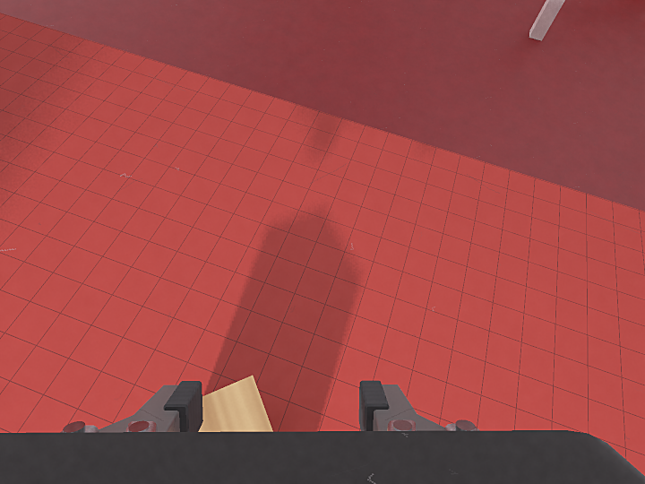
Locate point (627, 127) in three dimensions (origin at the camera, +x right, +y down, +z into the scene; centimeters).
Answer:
(113.6, -42.5, 152.3)

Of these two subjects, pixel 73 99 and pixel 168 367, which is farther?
pixel 73 99

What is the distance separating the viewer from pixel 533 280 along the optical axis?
0.238 m

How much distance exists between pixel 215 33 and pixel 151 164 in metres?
1.579

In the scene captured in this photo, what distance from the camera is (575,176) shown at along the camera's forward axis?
1.369 metres

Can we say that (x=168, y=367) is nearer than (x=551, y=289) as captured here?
Yes

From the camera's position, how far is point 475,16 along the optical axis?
6.014 ft

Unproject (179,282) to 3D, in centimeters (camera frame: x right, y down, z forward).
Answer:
(-7.6, 2.2, 21.9)

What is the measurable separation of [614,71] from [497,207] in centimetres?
194.3

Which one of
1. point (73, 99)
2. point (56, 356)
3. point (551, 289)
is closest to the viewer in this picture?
point (56, 356)

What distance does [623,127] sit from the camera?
59.90 inches

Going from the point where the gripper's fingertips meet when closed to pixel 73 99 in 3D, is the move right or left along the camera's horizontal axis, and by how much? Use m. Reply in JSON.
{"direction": "left", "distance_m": 0.159}

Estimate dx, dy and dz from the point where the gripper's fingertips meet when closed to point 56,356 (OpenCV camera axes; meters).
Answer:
(-0.113, 0.006, 0.069)

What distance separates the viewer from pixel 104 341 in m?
0.200

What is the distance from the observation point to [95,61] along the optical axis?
30.4cm

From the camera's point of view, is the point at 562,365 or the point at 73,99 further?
the point at 73,99

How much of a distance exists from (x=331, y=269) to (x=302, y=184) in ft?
0.206

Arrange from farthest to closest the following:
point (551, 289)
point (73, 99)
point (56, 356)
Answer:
point (73, 99)
point (551, 289)
point (56, 356)

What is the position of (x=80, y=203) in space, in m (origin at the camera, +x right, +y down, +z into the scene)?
(-0.141, -0.022, 0.239)

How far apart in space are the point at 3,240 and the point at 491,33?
2009 millimetres

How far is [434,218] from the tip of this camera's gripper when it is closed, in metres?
0.168

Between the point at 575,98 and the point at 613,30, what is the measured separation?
613 mm

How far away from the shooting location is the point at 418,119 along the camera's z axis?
144.7 cm

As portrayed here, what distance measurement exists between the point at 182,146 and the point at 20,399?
164mm

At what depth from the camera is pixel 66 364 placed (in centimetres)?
19.3

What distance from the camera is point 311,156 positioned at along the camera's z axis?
27.4cm
